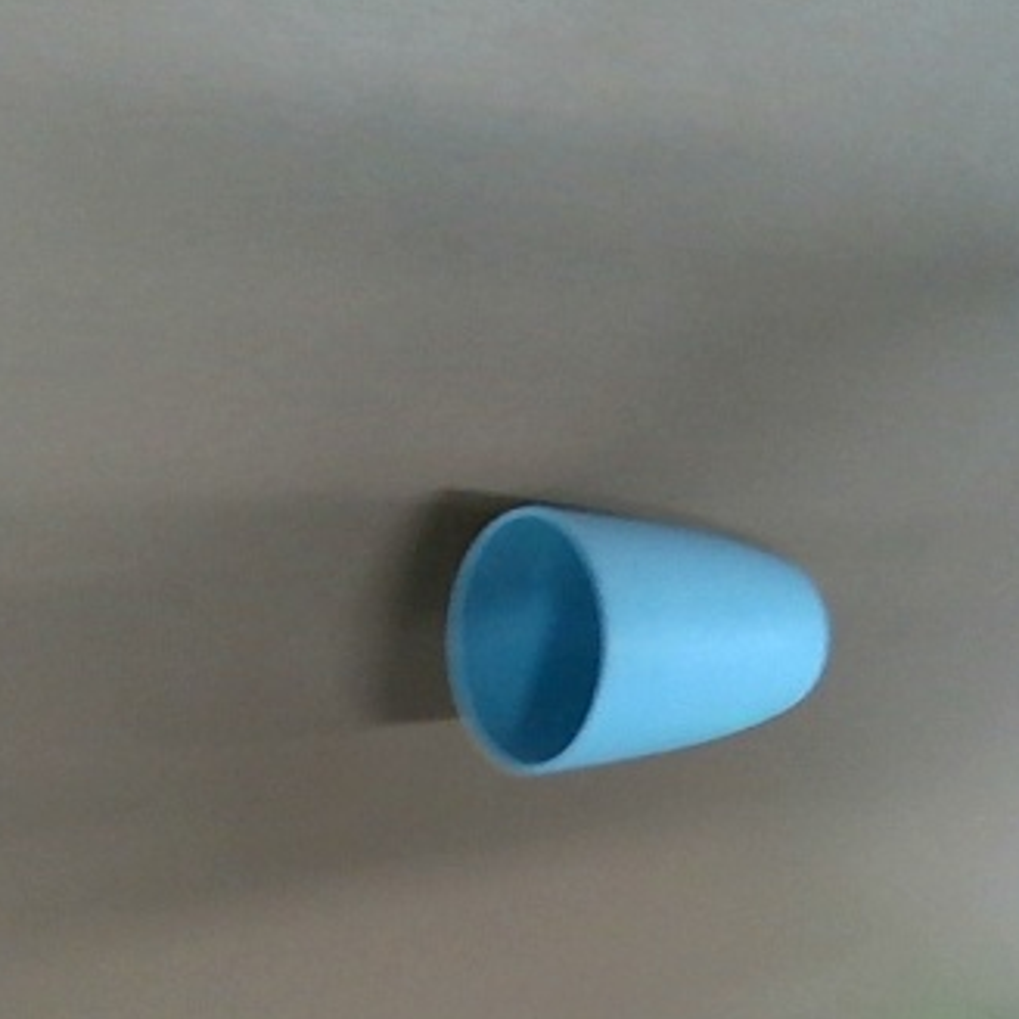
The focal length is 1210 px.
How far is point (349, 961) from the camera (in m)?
0.426
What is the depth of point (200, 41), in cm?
27.6
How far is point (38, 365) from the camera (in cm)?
29.1
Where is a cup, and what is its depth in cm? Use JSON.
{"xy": [610, 638], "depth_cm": 32.3}
